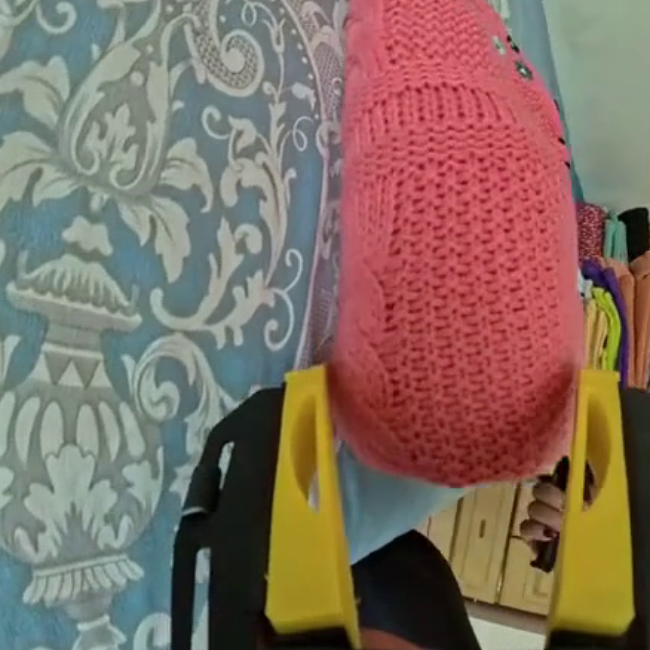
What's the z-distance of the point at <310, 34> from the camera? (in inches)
Around 8.3 inches.
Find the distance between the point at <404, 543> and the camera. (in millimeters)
Around 343 millimeters.
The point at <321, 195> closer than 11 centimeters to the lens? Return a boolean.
False
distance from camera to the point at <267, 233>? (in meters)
Around 0.201 meters.
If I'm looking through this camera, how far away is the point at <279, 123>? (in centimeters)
Around 20.1 centimeters.
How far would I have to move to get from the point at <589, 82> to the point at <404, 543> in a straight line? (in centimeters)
Around 125.5 centimeters.
